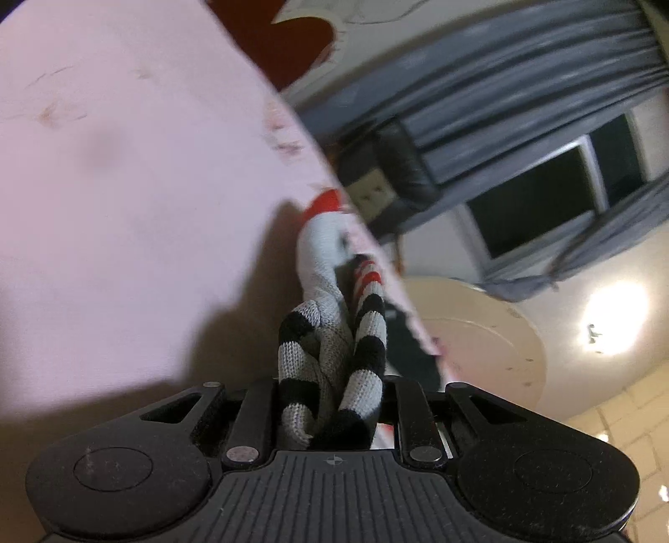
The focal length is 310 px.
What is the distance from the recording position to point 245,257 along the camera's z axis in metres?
0.149

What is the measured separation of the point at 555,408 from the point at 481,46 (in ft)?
9.200

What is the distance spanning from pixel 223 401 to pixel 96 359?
0.135 ft

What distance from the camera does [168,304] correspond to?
0.331 ft

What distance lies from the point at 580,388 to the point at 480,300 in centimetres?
156.0

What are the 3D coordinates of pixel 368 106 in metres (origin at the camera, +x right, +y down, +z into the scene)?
(0.147, -0.814, 1.199)

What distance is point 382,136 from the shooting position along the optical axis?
1105 mm

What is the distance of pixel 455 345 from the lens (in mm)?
1886

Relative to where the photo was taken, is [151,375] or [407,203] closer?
[151,375]

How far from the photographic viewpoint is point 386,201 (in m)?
1.281

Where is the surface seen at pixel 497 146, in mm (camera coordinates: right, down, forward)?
(761, -680, 1209)

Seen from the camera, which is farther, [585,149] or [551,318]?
[551,318]

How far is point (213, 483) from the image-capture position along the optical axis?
0.171 ft

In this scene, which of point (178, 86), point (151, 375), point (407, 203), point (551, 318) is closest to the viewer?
point (151, 375)

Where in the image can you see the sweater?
[330, 347]

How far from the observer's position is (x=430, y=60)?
3.413 feet

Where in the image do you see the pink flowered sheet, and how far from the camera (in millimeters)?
(126, 209), 94 millimeters

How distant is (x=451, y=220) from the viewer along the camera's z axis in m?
1.571

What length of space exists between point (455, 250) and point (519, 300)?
20.19 inches
